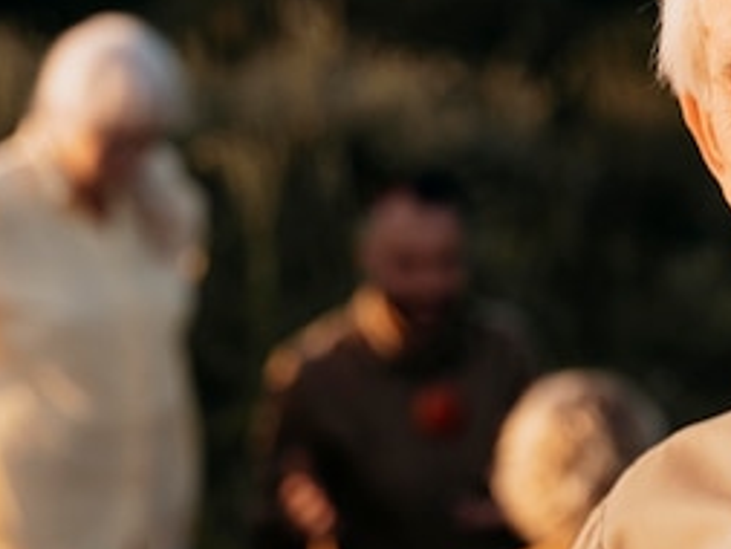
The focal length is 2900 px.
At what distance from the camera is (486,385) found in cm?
684

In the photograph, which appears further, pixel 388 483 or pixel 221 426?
pixel 221 426

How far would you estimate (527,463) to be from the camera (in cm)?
502

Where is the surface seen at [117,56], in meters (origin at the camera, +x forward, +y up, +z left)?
(6.69, 0.50, 0.57)

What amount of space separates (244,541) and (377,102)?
6.93 ft

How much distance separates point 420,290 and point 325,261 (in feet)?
9.24

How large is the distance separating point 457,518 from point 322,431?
43 cm

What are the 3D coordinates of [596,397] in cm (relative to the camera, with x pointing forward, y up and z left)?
(515, -22, -41)

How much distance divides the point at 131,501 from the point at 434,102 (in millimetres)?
4019

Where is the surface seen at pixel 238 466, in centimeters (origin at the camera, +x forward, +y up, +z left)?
(925, -61, 40)

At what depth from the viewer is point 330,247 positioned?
970 cm

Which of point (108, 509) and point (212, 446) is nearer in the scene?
point (108, 509)

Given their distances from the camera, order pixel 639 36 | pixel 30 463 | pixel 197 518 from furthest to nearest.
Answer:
pixel 639 36 > pixel 197 518 > pixel 30 463

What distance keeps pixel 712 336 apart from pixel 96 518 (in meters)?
2.91

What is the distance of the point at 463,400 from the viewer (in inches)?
269

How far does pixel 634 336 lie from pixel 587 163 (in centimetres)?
100

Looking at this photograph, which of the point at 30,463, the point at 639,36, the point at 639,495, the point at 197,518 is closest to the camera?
the point at 639,495

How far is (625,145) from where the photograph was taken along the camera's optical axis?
34.2 feet

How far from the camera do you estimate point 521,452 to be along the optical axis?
5.04 metres

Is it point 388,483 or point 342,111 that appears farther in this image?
point 342,111

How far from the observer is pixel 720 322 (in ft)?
30.1

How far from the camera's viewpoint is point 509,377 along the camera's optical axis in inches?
269

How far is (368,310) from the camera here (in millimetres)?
7009
